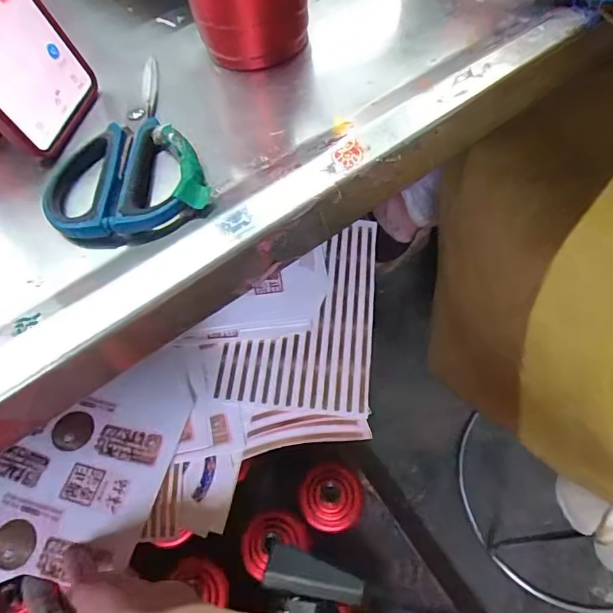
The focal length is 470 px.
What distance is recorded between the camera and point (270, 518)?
584 millimetres

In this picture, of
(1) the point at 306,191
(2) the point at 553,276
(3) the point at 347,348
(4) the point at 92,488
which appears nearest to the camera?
(1) the point at 306,191

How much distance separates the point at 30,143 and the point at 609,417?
0.423 metres

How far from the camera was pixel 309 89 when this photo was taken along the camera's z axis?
31.7 centimetres

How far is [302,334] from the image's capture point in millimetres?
505

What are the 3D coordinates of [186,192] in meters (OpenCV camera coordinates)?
(-0.065, -0.062, 0.256)

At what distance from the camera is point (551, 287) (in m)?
0.373

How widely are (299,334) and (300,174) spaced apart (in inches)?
10.13

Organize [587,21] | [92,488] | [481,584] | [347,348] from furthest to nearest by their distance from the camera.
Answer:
[481,584] → [347,348] → [92,488] → [587,21]

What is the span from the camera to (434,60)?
316 millimetres

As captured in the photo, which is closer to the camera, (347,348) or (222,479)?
(222,479)

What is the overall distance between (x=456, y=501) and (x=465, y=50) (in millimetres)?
750

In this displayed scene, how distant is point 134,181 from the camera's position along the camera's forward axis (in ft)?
0.873

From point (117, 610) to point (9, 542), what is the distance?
0.515 feet

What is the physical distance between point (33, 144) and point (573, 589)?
92.1cm

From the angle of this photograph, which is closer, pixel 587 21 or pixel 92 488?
pixel 587 21

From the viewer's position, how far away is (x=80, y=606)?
329mm

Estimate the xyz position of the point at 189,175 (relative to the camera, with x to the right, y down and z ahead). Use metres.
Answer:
(-0.065, -0.072, 0.260)

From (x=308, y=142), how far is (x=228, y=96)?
0.077m

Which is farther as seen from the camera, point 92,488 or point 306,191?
point 92,488

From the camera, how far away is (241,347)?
1.601 ft

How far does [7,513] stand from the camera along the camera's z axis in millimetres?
412

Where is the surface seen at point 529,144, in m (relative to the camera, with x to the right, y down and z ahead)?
(0.195, -0.142, 0.413)
